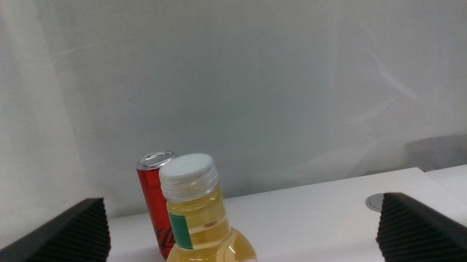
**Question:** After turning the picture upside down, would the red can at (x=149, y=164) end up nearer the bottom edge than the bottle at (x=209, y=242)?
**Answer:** Yes

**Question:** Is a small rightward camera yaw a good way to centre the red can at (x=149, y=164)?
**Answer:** No

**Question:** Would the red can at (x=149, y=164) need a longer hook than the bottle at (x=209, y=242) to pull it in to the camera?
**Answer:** Yes

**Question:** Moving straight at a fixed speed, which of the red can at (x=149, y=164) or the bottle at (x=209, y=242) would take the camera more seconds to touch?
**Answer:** The red can

